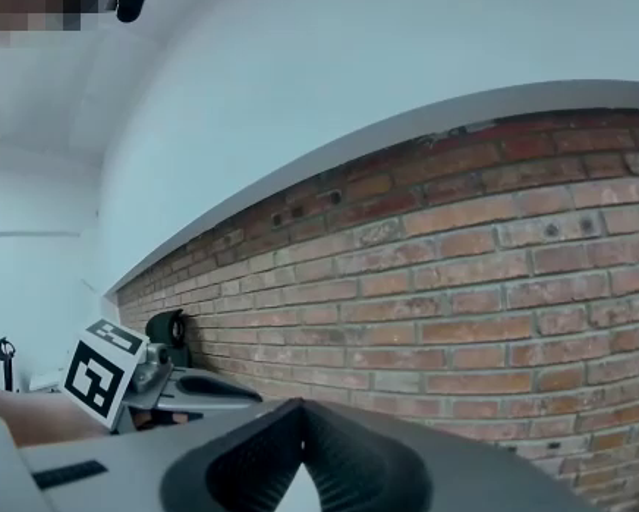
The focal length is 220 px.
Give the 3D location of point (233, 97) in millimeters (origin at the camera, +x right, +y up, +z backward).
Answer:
(-244, 472, -575)

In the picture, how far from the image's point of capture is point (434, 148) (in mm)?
438

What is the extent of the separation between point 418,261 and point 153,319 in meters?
1.089

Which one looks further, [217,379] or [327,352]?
[327,352]

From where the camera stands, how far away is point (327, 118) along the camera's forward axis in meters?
0.413

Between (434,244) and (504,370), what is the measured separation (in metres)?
0.296

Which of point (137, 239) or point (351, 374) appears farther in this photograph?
point (137, 239)

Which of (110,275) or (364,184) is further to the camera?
(110,275)

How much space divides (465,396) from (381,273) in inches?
12.87

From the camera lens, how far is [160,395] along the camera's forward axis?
15.2cm

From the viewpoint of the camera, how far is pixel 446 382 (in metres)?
0.383

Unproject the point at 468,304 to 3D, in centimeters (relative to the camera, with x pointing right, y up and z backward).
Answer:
(29.6, -8.7, -38.4)

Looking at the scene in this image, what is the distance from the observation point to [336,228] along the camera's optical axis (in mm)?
547

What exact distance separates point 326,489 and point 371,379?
1.506 ft

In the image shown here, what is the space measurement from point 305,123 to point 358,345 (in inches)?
19.86

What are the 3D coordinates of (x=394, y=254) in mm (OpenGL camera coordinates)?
(164, 6, -471)

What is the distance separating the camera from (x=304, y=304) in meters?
0.581

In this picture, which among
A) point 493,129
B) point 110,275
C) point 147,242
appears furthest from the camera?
point 110,275

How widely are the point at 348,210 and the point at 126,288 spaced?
191.5 cm

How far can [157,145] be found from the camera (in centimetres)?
85.5

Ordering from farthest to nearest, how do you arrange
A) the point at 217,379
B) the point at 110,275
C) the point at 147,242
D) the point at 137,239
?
the point at 110,275, the point at 137,239, the point at 147,242, the point at 217,379

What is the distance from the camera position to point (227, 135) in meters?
0.568

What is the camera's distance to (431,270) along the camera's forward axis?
0.429 meters
